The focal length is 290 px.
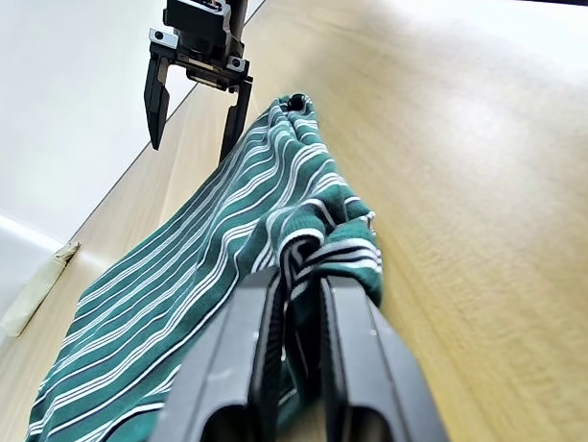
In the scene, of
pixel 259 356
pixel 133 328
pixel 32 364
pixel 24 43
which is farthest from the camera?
pixel 24 43

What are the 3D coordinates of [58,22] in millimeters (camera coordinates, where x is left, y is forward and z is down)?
(486, 615, -408)

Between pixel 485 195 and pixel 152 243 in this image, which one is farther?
pixel 152 243

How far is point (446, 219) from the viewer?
117mm

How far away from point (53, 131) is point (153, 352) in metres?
0.748

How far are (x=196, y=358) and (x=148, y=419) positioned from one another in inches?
3.98

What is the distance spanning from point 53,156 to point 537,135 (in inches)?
34.74

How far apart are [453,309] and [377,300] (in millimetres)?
27

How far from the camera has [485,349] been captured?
8.4 centimetres

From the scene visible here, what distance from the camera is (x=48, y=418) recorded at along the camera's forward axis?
19.5cm

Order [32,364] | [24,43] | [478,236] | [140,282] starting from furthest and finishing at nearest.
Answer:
1. [24,43]
2. [32,364]
3. [140,282]
4. [478,236]

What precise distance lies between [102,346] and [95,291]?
0.091 meters

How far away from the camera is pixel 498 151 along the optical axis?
0.121 metres

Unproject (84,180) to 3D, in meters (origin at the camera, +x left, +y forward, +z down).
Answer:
(0.524, 0.739, -0.101)

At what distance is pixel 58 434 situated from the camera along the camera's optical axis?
7.16 inches

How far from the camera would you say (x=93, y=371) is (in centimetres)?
20.1

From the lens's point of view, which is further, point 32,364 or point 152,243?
point 32,364

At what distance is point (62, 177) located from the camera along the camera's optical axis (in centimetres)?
71.8

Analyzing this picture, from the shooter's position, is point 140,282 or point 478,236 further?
point 140,282

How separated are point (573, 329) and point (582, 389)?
0.050ft

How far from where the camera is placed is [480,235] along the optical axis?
0.105 m

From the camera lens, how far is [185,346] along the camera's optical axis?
0.148 m

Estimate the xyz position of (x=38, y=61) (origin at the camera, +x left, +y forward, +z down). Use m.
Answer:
(0.534, 0.623, -0.334)
